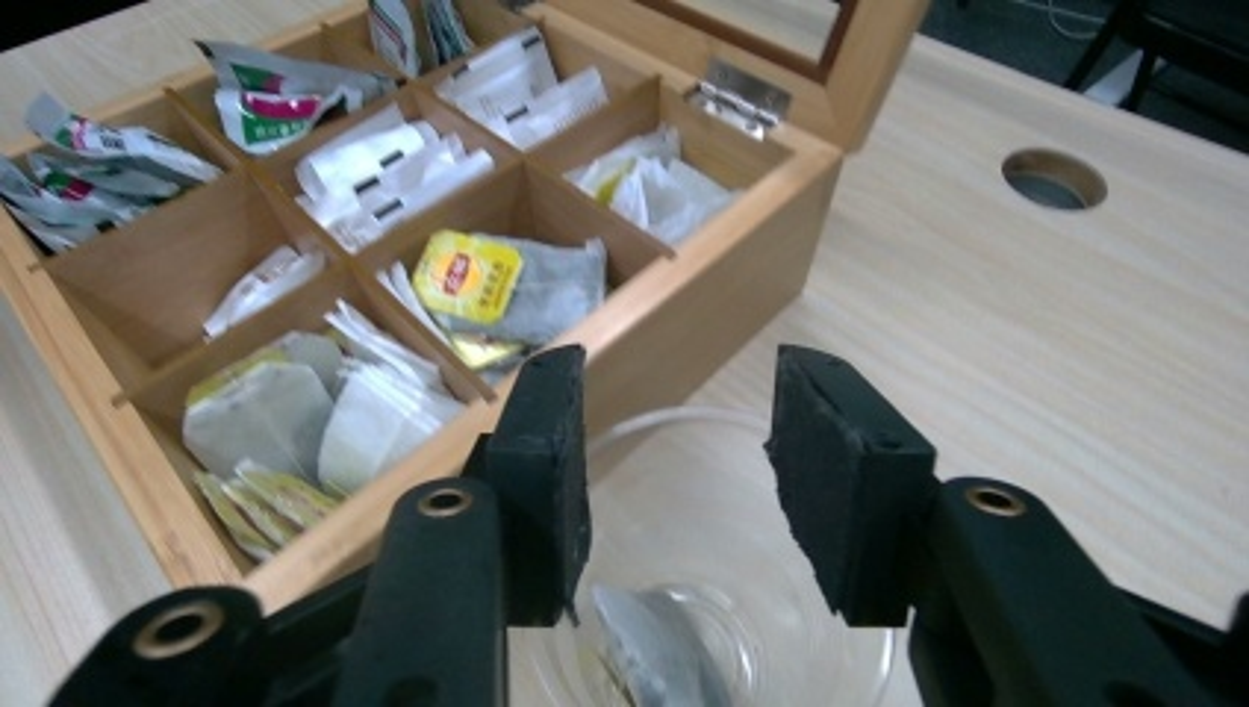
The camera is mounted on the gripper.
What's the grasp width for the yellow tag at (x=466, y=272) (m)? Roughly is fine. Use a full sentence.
For the yellow tag at (x=466, y=272), the width is 0.03 meters.

